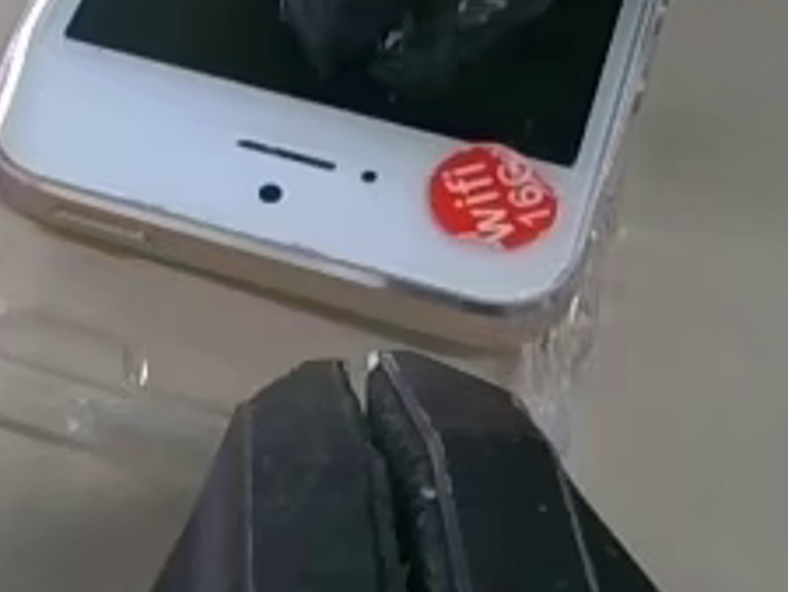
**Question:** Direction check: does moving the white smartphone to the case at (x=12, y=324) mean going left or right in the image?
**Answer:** left

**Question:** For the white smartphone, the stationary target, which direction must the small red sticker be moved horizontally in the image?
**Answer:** left

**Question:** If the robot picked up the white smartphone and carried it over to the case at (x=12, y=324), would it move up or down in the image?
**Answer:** down

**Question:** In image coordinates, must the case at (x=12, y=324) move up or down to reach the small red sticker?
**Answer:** up

